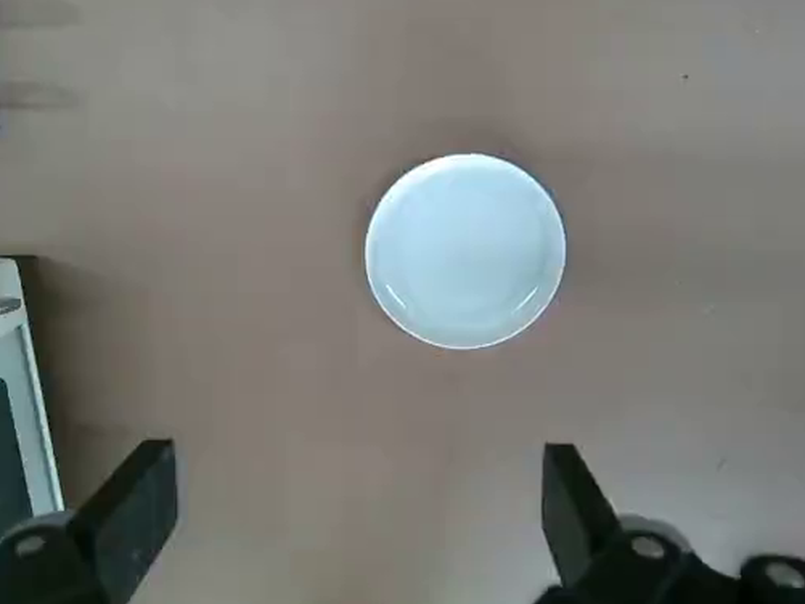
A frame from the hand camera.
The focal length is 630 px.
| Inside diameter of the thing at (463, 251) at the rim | 17.2 centimetres |
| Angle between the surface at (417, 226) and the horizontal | 5 degrees |
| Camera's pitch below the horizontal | 72 degrees |
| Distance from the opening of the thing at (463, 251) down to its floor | 1.1 centimetres |
